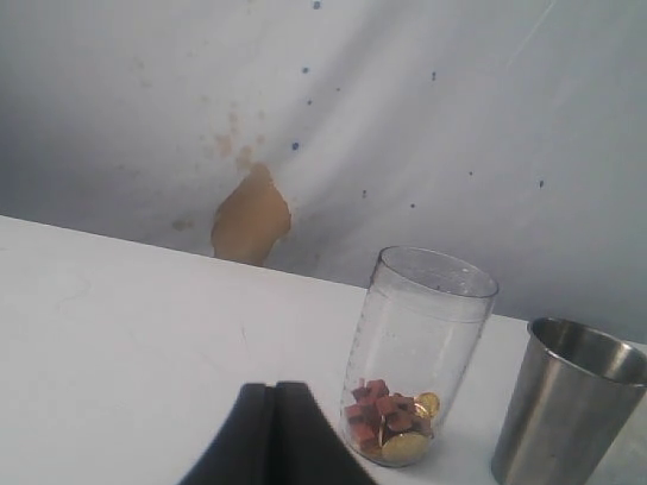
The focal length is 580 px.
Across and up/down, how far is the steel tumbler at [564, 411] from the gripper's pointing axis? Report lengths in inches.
Right: 7.9 in; down: 6.5 in
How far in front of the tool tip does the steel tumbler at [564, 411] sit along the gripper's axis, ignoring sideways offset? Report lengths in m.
Approx. 0.237 m
